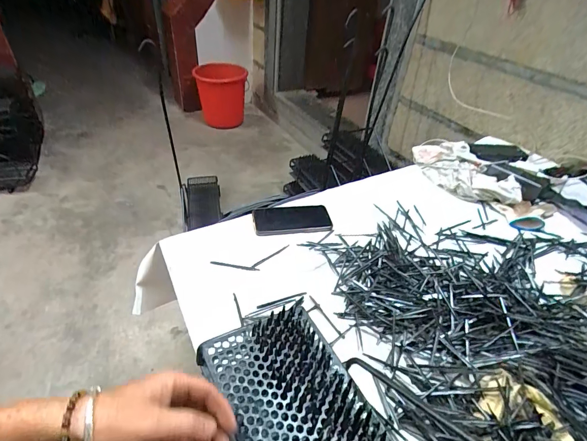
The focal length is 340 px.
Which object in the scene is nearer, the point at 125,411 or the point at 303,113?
the point at 125,411

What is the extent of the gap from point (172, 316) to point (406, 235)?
0.849 m

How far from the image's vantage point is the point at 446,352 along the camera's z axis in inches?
20.37

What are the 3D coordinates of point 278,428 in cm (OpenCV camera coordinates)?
(-1.6, 21.2, 35.1)

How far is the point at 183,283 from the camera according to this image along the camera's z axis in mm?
599

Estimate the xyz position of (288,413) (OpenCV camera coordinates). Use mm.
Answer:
(-5, 205, 364)

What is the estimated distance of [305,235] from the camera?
0.699m

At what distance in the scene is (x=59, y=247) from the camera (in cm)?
145.0

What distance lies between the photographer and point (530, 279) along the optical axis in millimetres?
659

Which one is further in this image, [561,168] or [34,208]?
[34,208]

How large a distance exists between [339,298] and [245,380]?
9.81 inches

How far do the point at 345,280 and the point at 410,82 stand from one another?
1.302 metres

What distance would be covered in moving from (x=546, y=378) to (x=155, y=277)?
2.220 ft

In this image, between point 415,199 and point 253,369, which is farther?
point 415,199

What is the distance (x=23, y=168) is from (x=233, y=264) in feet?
5.346

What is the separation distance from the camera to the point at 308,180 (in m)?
1.791

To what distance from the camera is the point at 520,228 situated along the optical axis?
77.7 centimetres

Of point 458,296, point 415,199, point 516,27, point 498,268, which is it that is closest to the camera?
point 458,296

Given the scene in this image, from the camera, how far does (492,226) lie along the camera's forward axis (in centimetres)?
78.2

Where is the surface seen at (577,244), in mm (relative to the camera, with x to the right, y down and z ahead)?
(625, 52, 753)

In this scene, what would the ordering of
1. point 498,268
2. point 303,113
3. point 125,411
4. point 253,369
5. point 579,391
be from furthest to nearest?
point 303,113, point 498,268, point 579,391, point 253,369, point 125,411

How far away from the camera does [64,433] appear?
10.26 inches

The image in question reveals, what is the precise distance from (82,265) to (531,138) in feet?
5.481
